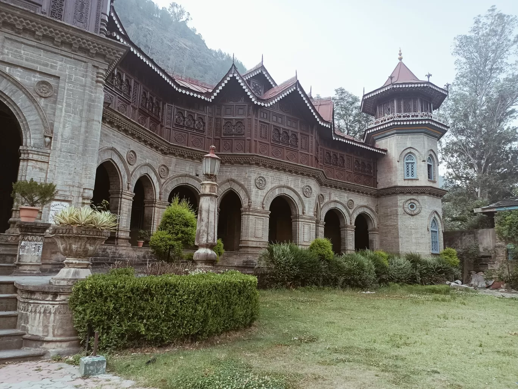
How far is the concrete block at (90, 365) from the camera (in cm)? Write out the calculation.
Opposite edges: (79, 365), (105, 365)
True size ≈ 31.0 cm
Apparent size = 105 − 79 = 26 px
Focal length ≈ 370 px
Distance = focal length × true size ÷ apparent size = 370 × 31.0 ÷ 26 = 441.2 cm
